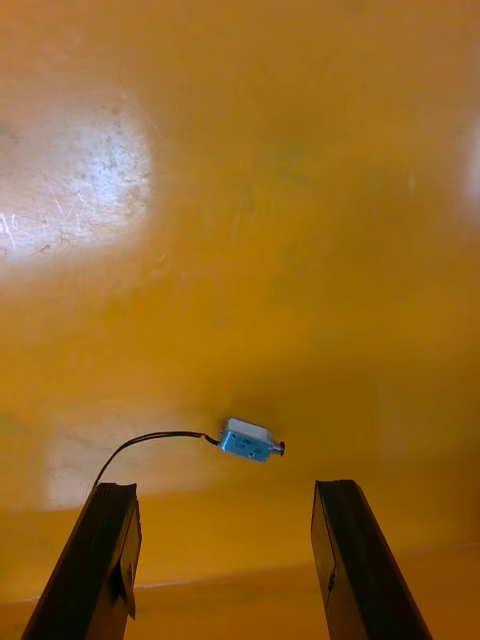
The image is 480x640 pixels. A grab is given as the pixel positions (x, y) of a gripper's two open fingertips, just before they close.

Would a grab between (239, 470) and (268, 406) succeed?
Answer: Yes

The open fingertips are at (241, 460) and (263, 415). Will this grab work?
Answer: Yes

